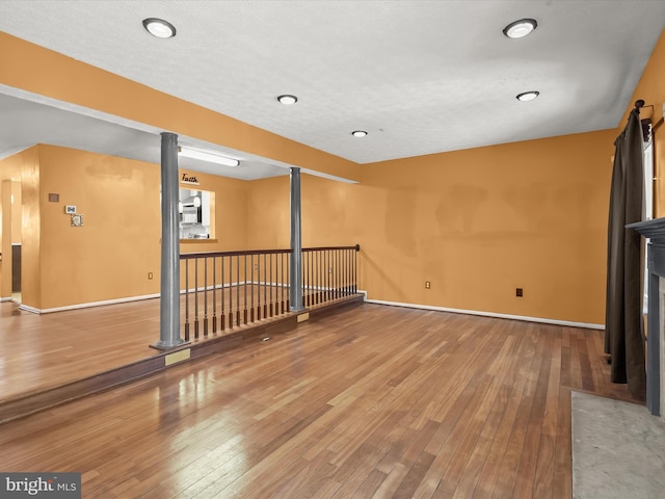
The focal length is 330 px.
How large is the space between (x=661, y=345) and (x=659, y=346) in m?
0.03

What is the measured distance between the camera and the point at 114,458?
176 cm

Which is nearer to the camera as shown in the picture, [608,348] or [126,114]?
[126,114]

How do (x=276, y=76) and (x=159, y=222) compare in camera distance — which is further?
(x=159, y=222)

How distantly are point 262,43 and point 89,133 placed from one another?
3393 mm

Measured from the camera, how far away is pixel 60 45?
7.48 feet

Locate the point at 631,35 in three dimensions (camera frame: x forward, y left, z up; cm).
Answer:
(221, -197, 141)

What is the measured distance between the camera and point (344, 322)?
468cm

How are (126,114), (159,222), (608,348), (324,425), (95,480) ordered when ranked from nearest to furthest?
(95,480) < (324,425) < (126,114) < (608,348) < (159,222)

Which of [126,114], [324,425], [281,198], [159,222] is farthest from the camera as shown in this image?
[281,198]

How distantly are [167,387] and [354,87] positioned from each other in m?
2.98

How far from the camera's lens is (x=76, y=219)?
5.08m

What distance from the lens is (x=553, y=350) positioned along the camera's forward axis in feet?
11.4

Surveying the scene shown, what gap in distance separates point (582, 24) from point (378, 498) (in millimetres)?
2926

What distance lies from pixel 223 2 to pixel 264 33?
1.13 feet

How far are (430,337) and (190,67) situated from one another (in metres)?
3.60

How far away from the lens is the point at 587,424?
2084 millimetres

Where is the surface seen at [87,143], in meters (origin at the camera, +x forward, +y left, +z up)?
(4.82, 3.52, 1.52)

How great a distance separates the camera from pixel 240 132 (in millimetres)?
3812

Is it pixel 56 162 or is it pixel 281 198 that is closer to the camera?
pixel 56 162

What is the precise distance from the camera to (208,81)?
112 inches

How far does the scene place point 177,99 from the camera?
315cm

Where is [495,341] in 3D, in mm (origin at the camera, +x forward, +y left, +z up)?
(3797, -1846, -1044)
